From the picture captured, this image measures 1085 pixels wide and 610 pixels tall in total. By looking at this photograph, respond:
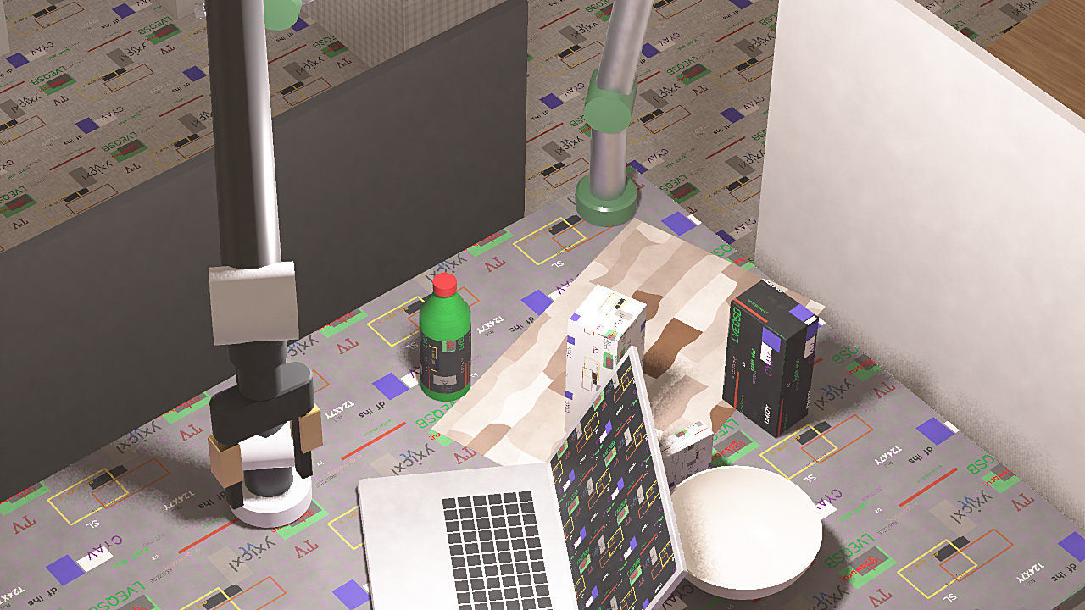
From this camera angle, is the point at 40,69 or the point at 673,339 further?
the point at 40,69

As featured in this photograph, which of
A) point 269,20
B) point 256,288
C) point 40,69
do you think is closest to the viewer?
point 256,288

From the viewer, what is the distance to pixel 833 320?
437.9 cm

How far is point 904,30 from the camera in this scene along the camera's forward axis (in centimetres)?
392.5

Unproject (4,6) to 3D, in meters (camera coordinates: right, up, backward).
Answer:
(-0.998, 0.554, -5.417)

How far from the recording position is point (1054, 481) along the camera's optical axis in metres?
4.117

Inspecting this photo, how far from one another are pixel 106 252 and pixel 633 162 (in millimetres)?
1509

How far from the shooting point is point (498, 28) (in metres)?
4.107

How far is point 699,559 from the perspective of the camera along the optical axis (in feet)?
11.667

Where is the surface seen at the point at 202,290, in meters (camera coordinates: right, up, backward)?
(-0.467, 0.020, -4.006)

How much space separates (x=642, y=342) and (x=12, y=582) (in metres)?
0.824

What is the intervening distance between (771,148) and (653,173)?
82.9 centimetres

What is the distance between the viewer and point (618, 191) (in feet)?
13.006

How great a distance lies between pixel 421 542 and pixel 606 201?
639 mm

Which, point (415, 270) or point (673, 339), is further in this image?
point (415, 270)

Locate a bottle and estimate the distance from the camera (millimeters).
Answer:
(445,341), 3666 millimeters

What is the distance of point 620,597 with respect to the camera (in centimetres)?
339.2

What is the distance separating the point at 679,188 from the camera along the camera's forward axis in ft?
16.708
